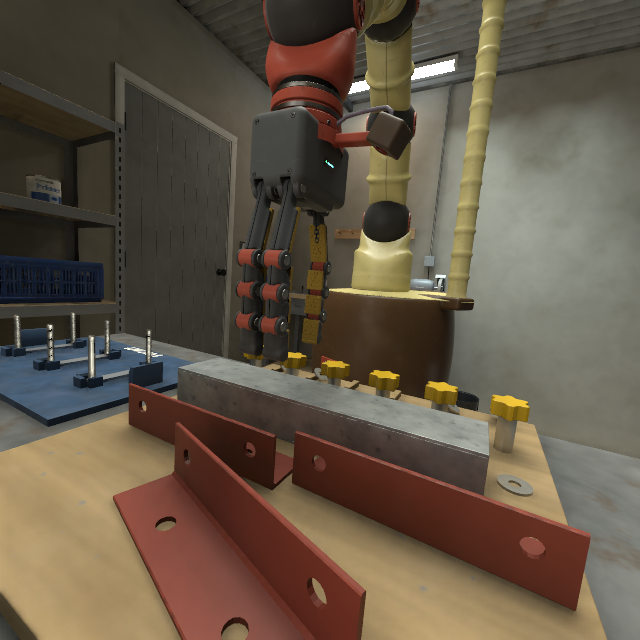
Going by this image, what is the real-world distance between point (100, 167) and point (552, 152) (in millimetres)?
2838

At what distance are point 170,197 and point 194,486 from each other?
2.200m

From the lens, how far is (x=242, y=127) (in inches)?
97.37

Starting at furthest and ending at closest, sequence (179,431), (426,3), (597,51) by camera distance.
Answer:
(597,51) > (426,3) > (179,431)

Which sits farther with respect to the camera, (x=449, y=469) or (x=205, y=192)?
(x=205, y=192)

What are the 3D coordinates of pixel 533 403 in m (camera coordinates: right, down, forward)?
(1.593, 0.623, 2.365)

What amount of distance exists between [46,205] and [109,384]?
1146mm

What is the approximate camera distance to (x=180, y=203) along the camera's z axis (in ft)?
6.835

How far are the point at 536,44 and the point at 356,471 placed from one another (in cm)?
293.4

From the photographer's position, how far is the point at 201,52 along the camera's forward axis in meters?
2.077

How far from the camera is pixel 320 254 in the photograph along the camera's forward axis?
1.085ft

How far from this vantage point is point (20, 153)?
53.95 inches

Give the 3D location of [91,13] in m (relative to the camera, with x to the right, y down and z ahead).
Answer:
(-1.103, -1.479, 1.529)

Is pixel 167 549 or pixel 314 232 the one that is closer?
pixel 167 549

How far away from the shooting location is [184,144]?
2.055 metres

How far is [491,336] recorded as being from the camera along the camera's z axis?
2.463 metres

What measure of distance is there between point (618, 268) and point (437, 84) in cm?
188.8

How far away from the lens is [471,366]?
254.6 cm

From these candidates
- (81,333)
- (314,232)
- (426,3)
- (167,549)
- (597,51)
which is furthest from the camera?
(597,51)

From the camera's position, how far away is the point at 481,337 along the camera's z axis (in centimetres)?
249.7

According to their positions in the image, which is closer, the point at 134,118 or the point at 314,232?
the point at 314,232

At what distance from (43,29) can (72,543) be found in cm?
214.0

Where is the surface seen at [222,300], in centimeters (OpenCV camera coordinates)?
(-77.6, -15.5, 252.1)
